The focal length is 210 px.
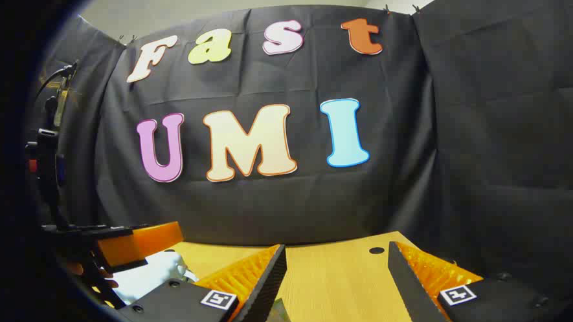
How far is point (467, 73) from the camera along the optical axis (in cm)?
49.7

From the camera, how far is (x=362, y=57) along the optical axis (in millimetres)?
794

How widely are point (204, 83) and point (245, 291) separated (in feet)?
3.04

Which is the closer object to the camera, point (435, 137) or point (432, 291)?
point (432, 291)

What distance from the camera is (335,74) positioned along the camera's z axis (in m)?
0.80

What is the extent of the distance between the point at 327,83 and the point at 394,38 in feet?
1.62

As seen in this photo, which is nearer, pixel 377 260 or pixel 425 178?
pixel 377 260

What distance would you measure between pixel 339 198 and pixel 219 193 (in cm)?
47.4

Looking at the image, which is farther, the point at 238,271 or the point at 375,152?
the point at 375,152

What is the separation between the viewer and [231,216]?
80.1 cm

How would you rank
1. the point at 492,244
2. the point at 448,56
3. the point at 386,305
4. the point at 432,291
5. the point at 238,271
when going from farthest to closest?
the point at 448,56 → the point at 492,244 → the point at 386,305 → the point at 238,271 → the point at 432,291

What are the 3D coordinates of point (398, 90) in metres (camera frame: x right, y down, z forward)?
(0.471, -0.351, 0.749)

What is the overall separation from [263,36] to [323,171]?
77.8 cm

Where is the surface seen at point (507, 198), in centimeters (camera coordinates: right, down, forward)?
(68.1, 15.3, 35.7)

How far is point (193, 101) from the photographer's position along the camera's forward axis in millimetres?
810

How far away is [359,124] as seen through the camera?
76.3cm

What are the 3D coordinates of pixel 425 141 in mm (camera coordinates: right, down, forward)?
(581, -91, 723)

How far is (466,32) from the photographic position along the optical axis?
0.43 m

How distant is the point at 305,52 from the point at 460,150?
0.82 meters

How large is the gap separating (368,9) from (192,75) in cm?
102.9

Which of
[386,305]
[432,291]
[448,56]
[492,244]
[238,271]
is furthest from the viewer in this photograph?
[448,56]

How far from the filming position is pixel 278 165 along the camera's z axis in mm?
782

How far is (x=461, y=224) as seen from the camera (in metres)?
0.56
